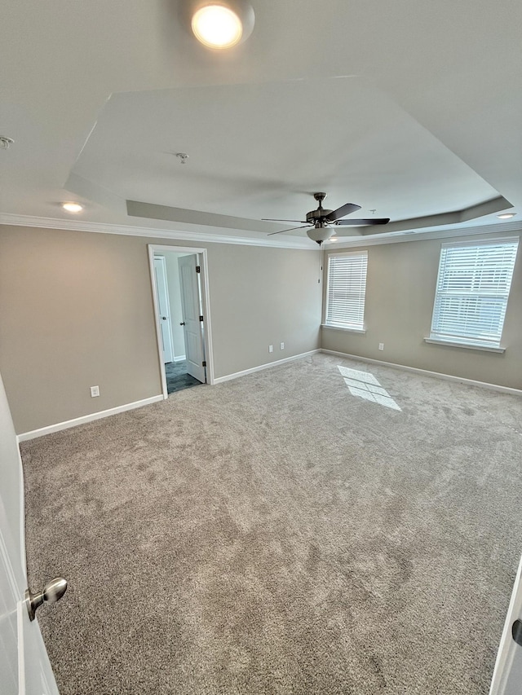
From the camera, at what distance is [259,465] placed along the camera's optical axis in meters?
2.59

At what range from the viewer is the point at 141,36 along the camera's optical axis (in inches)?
30.7

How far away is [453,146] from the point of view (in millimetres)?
1492

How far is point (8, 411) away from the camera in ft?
8.31

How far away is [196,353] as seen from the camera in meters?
4.79

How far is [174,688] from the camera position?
1187mm

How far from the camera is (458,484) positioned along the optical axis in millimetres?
2326

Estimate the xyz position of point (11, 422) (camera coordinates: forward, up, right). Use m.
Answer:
(2.63, -0.70, -2.31)

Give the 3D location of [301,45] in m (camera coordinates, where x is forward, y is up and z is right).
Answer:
(0.83, 0.89, 0.12)

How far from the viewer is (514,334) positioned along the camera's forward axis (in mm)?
3918

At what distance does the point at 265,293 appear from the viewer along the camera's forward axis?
5027mm

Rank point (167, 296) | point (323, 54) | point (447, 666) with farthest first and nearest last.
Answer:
point (167, 296) > point (447, 666) > point (323, 54)

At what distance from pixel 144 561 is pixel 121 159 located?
2.63 metres

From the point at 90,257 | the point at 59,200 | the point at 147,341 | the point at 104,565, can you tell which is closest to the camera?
the point at 104,565

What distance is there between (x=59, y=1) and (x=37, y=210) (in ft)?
8.06

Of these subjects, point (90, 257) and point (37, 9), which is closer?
point (37, 9)

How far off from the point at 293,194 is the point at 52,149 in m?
2.06

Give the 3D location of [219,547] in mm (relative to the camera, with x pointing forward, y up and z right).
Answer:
(1805, -1270, -262)

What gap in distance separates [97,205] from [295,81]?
2.04 m

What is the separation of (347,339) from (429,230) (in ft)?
7.92

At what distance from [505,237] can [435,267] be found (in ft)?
2.92

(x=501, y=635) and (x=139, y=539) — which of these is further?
(x=139, y=539)

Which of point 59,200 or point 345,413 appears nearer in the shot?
point 59,200
